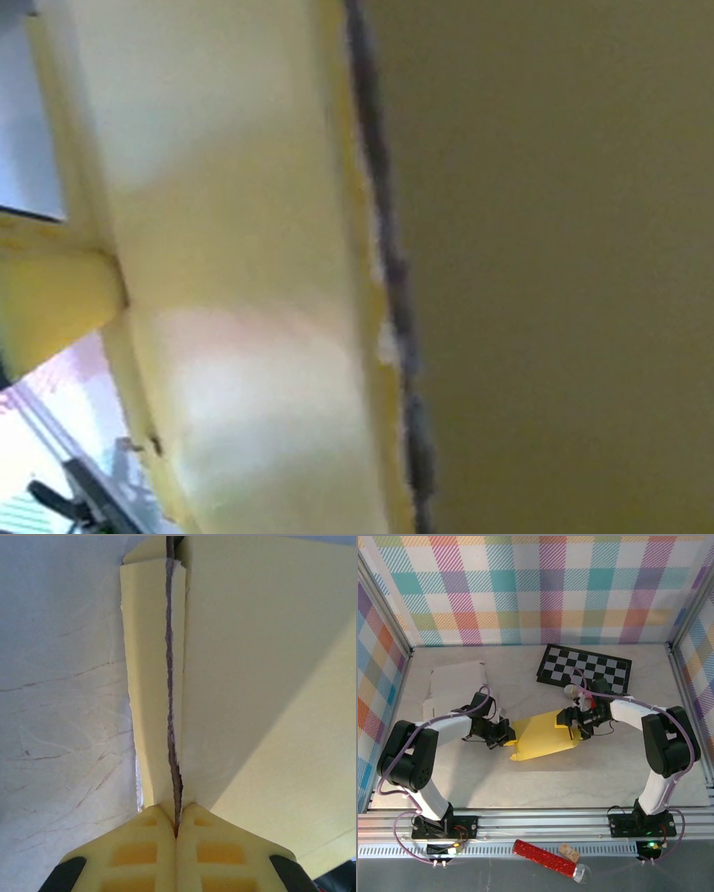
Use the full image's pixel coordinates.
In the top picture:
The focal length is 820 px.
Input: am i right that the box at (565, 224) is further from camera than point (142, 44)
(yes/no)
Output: no
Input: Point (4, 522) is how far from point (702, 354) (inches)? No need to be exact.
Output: Straight line: 34 in.
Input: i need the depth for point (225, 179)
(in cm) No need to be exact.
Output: About 9 cm.
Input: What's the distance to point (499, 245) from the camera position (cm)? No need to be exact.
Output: Around 5 cm.
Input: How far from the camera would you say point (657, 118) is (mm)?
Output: About 53 mm.
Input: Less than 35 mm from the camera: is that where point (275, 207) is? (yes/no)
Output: no
